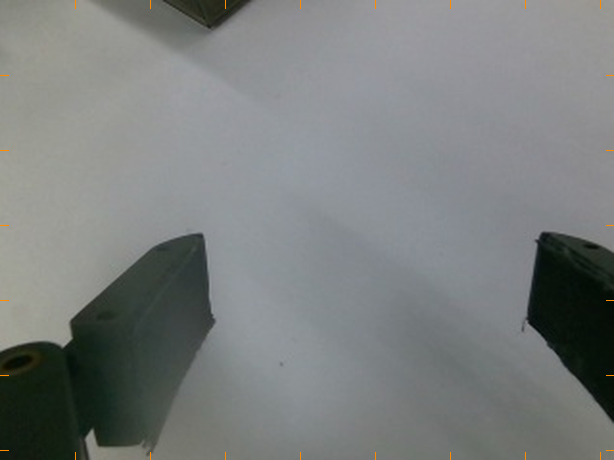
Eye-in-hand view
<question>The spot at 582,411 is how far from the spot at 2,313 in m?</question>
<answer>0.215 metres</answer>
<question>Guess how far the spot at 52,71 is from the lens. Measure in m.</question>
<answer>0.227 metres</answer>
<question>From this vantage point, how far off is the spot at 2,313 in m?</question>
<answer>0.173 metres</answer>
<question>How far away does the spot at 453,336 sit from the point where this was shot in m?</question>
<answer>0.142 metres</answer>
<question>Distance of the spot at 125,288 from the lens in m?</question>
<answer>0.077 metres</answer>
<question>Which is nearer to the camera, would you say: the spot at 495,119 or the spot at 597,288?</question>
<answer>the spot at 597,288</answer>
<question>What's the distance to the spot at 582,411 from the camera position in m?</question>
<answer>0.127 metres</answer>
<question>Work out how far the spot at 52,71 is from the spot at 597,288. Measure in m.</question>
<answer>0.260 metres</answer>
